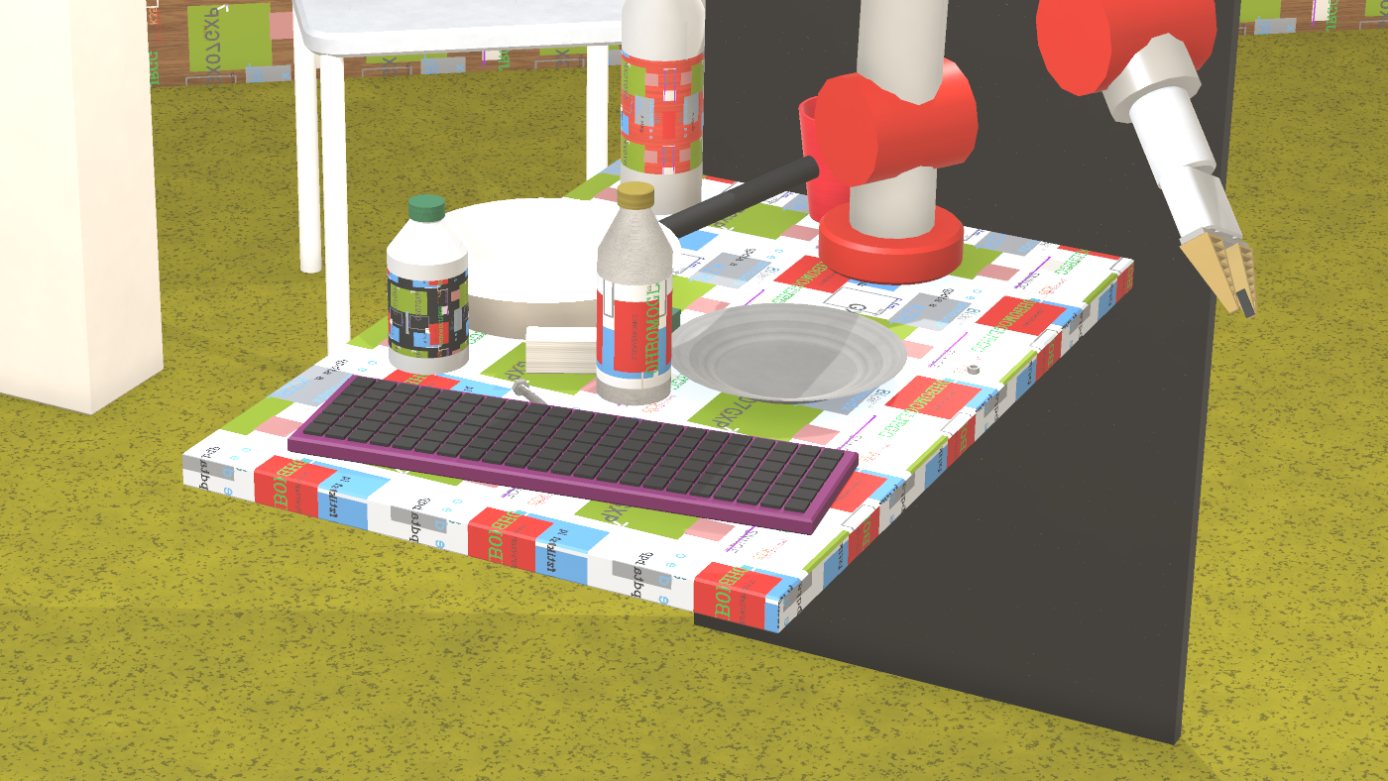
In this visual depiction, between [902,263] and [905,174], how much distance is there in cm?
7.8

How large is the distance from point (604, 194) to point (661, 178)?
0.081 meters

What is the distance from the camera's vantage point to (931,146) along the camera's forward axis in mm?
3215

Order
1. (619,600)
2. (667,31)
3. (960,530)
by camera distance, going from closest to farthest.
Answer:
(667,31) < (960,530) < (619,600)

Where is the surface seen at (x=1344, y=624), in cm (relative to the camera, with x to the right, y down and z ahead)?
(70.4, 25.4, 396.6)

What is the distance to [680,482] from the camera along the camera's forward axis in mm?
2838

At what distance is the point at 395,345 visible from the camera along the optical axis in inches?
120.37

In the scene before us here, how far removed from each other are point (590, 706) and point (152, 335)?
0.975 meters

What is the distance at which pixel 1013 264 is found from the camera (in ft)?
10.808

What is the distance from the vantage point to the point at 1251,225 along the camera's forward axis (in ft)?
16.461

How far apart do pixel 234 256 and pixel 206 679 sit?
1152 mm

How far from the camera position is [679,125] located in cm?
335.5

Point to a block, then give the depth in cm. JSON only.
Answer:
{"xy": [561, 350], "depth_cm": 305.0}

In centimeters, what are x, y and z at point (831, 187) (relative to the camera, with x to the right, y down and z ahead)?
(12.5, -18.5, 335.0)

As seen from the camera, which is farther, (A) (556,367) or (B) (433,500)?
(A) (556,367)

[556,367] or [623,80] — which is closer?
[556,367]

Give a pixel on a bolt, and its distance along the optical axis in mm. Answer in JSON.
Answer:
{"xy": [525, 391], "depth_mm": 3005}

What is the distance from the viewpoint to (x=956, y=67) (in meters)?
3.239

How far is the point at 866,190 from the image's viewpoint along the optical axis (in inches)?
127.68
